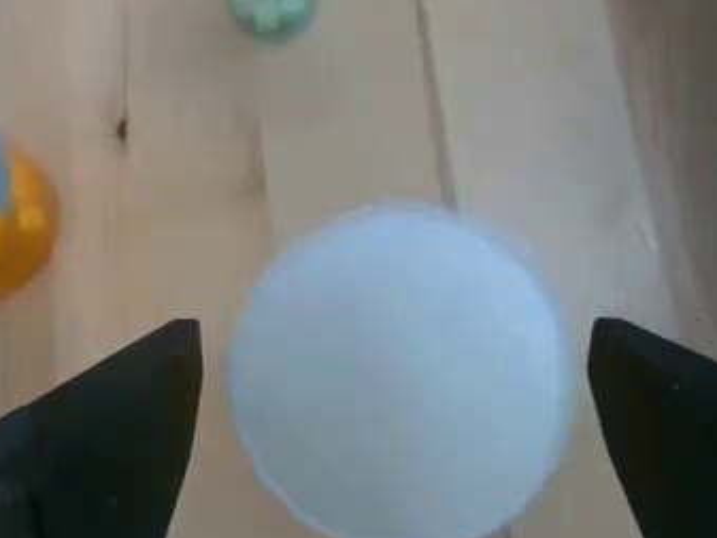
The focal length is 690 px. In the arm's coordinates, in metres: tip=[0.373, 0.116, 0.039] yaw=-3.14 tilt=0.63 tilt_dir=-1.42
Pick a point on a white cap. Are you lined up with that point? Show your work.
White cap: at (403, 373)
Spot straight below the gripper: (397, 347)
Offset right in the image ≈ 0.001 m
Offset up in the image ≈ -0.005 m
Image right, in the arm's axes = (cos(yaw), sin(yaw)) = (cos(-3.14), sin(-3.14)) = (-1.000, -0.002)
Image up, in the arm's axes = (-sin(yaw), cos(yaw)) = (0.002, -1.000)
Move = offset right * image right + offset up * image up = 0.001 * (-1.000, -0.002) + (-0.005) * (0.002, -1.000) = (-0.001, 0.005) m
Goal = tip + move = (0.373, 0.116) + (-0.001, 0.005) = (0.372, 0.121) m
Distance to move = sqrt((-0.001)^2 + 0.005^2) = 0.005 m
Lined up (within 0.02 m)? 0.005 < 0.02, so yes
